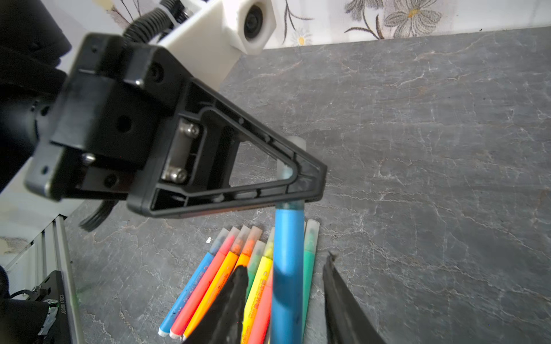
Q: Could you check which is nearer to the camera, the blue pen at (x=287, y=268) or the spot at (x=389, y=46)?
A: blue pen at (x=287, y=268)
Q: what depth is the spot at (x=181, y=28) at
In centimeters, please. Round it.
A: 10
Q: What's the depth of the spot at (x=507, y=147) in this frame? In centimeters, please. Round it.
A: 22
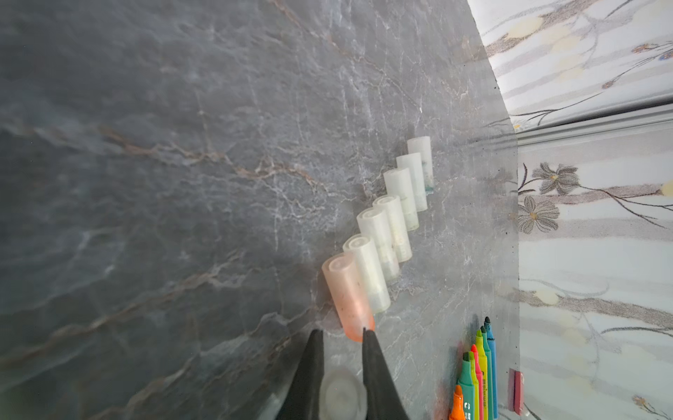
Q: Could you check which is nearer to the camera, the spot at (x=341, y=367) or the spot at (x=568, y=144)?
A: spot at (x=341, y=367)
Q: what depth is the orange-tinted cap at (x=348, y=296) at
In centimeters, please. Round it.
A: 10
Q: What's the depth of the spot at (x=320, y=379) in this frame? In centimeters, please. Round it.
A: 8
